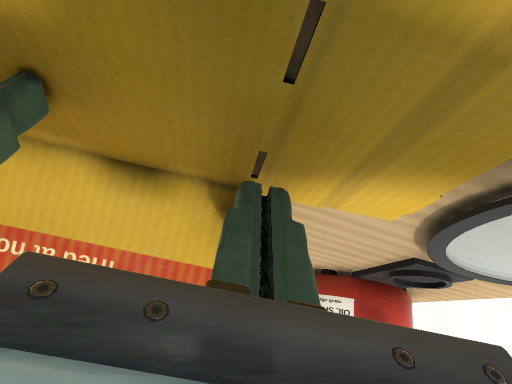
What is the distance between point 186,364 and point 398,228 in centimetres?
22.5

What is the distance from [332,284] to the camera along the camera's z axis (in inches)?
15.10

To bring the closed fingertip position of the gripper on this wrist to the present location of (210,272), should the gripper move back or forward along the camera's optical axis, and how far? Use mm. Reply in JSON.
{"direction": "forward", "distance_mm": 59}

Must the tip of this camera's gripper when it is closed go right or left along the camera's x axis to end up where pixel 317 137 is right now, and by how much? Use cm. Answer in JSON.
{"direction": "right", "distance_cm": 2.8}

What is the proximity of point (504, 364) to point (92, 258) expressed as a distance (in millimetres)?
219

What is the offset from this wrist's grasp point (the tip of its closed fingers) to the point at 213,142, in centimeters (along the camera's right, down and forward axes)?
(-2.6, -3.2, 1.3)

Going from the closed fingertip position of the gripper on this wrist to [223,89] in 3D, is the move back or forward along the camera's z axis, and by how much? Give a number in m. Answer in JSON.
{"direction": "back", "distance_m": 0.025}

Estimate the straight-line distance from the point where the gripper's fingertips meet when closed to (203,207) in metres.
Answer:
0.07

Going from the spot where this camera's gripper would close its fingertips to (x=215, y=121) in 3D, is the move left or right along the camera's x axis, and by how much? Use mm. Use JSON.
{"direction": "left", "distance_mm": 23}

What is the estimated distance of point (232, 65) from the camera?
11.5cm

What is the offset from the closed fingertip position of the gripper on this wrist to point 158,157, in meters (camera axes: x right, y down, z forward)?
(-0.066, -0.027, 0.041)

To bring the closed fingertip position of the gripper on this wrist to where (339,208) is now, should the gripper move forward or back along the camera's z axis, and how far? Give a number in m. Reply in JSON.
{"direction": "forward", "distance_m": 0.062}

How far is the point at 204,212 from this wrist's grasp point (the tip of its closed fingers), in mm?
72

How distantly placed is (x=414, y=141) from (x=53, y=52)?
0.16 metres

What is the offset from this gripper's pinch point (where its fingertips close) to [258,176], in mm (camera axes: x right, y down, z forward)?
(-1, -15, 41)

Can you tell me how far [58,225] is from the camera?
0.20m

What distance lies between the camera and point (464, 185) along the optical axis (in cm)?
16.6

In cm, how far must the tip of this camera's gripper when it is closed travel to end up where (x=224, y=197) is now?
6.6

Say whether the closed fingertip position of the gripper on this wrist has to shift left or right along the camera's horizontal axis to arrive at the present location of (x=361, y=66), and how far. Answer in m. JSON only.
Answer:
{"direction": "right", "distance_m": 0.035}

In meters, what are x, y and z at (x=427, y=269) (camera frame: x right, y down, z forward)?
(0.171, 0.077, 0.295)
